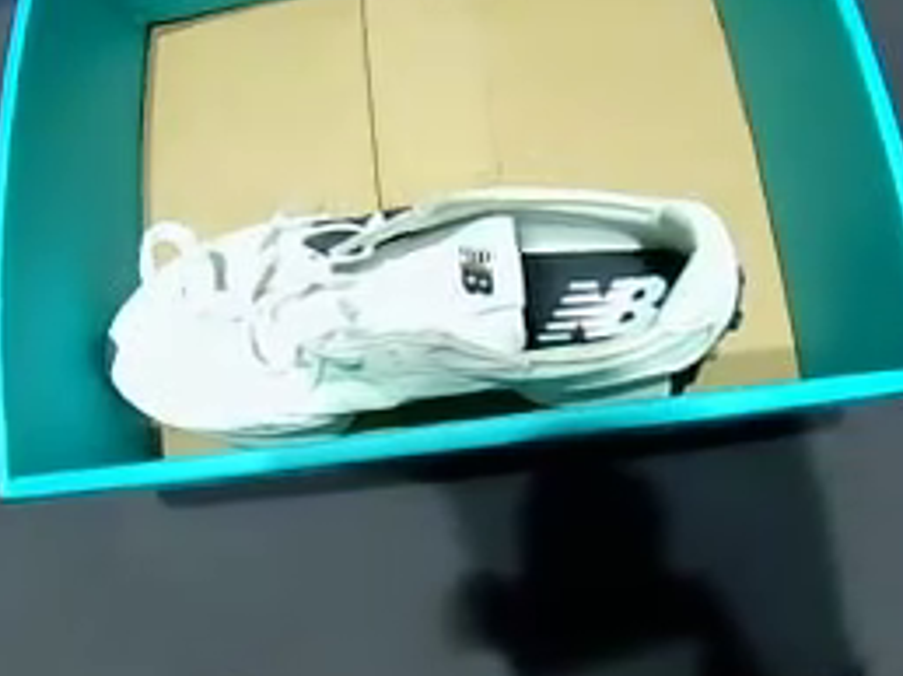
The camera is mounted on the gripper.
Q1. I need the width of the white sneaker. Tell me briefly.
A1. Just about 7.8 cm.

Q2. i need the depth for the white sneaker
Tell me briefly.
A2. Around 27.5 cm.

